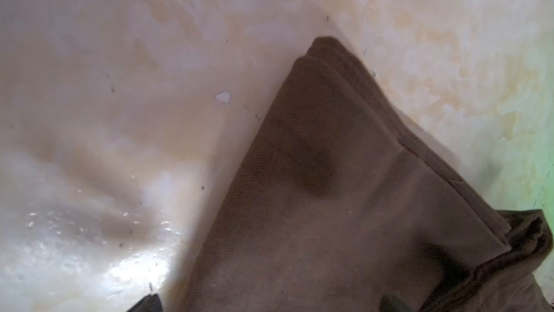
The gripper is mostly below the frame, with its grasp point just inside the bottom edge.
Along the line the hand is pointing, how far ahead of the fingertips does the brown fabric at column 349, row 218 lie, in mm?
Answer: 59mm or so.
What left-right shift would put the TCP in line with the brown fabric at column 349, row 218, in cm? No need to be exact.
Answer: 5cm to the right or so.
